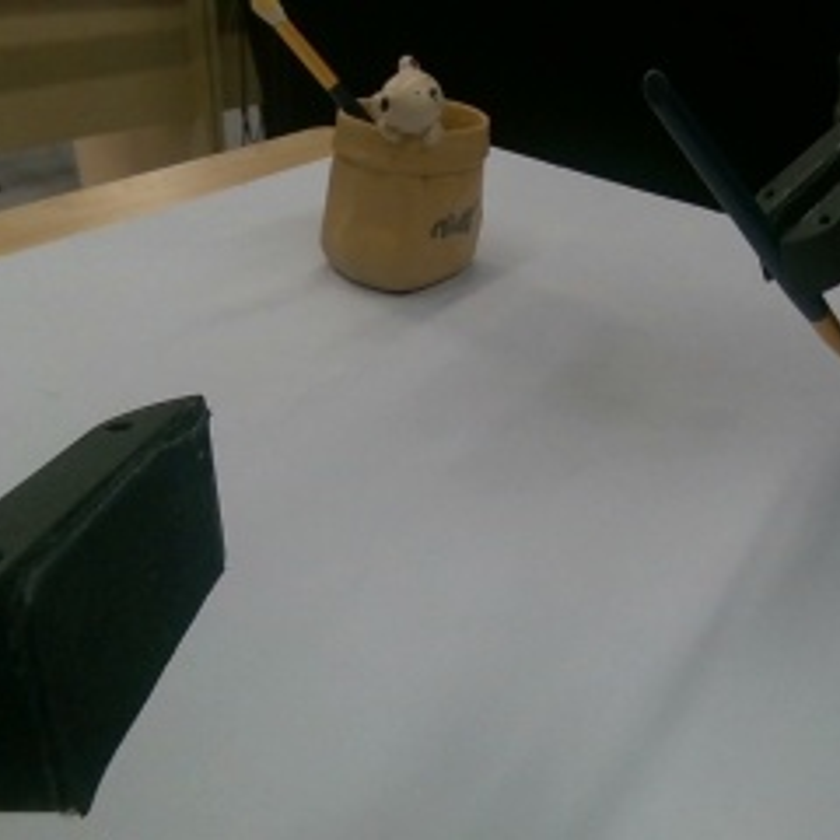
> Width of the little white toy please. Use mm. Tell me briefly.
Around 30 millimetres across.
